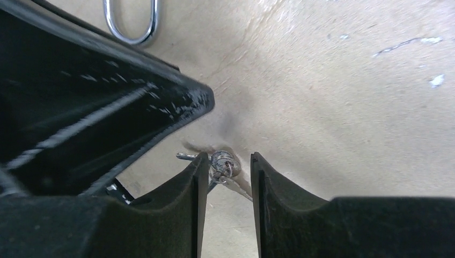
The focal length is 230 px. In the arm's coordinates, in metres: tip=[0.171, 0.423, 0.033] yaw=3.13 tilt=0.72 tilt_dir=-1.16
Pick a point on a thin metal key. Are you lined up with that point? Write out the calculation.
Thin metal key: pixel (231, 184)
Going straight down, the gripper lands at: (240, 146)
Error right in the picture ≈ -0.007 m
Error up in the picture ≈ -0.032 m
Picture right, in the arm's axes = (cos(yaw), sin(yaw)) = (cos(3.13), sin(3.13)) = (-1.000, 0.012)
Picture up, in the arm's axes = (-sin(yaw), cos(yaw)) = (-0.012, -1.000)
Move = error right × picture right + error up × picture up = -0.007 × (-1.000, 0.012) + (-0.032) × (-0.012, -1.000) = (0.007, 0.032) m
New position = tip + move = (0.171, 0.423) + (0.007, 0.032) = (0.178, 0.455) m
Length of the move = √(0.007² + 0.032²) = 0.033 m
Lined up (within 0.02 m)? 0.033 ≥ 0.02, so no
